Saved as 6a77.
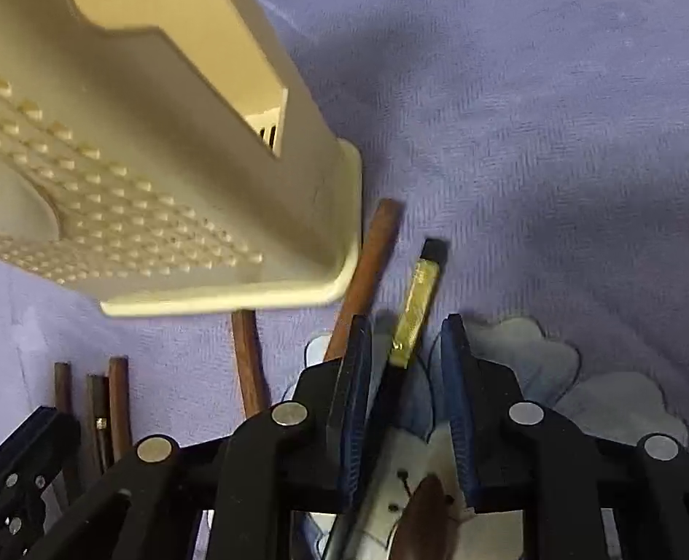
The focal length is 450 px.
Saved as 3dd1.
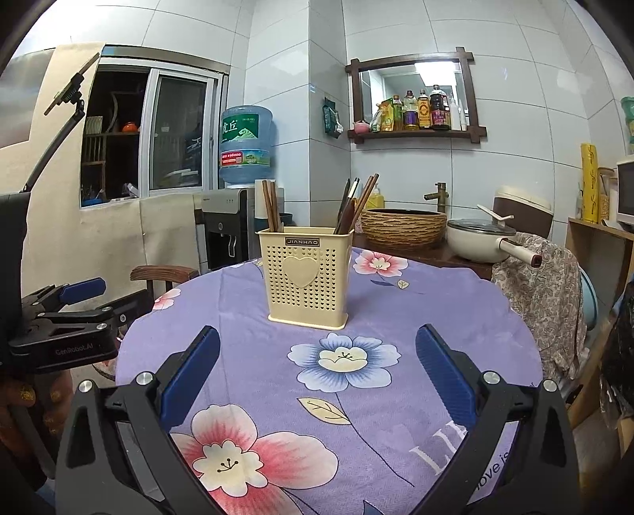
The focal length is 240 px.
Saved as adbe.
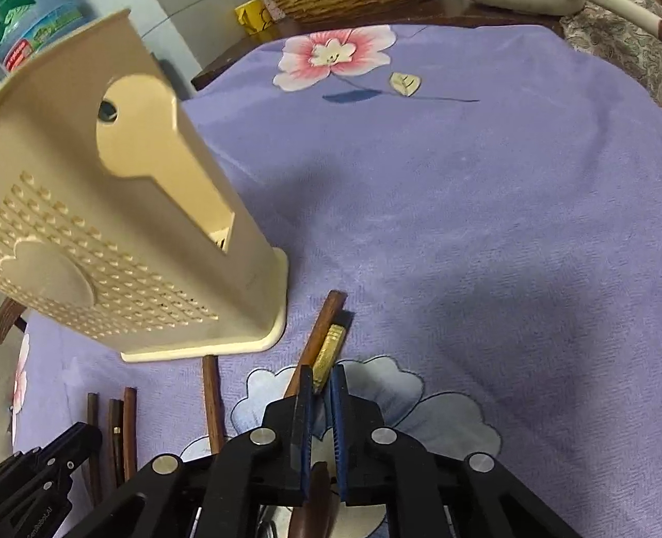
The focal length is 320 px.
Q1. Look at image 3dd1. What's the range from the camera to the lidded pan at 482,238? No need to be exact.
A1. 663 millimetres.

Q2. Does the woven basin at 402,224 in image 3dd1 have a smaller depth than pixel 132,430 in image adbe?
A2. No.

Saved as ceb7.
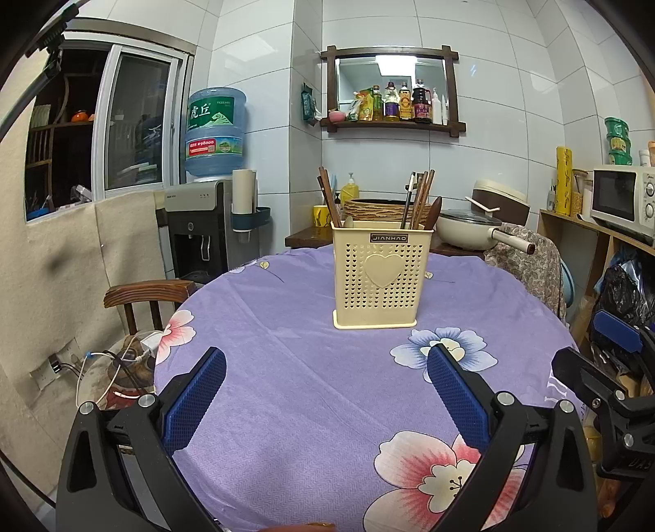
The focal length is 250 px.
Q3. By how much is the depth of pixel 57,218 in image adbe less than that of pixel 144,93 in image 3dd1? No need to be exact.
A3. 740 millimetres.

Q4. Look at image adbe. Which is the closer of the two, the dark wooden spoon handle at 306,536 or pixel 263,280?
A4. The dark wooden spoon handle at 306,536.

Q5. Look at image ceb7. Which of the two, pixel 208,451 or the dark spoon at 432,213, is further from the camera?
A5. The dark spoon at 432,213.

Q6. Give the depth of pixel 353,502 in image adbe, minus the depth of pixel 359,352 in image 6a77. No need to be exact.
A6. -43 millimetres.

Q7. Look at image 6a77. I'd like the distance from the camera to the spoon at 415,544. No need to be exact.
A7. 107 millimetres.

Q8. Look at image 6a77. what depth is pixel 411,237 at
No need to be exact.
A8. 144 millimetres.

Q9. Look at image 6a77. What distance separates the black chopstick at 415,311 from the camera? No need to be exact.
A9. 132 millimetres.

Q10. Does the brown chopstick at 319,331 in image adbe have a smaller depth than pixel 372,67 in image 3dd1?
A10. Yes.

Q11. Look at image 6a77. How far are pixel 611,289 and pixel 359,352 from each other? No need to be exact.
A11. 72 millimetres.

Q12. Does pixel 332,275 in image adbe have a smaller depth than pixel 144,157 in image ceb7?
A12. Yes.

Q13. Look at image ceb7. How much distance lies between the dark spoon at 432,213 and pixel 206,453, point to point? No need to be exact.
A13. 388 millimetres.

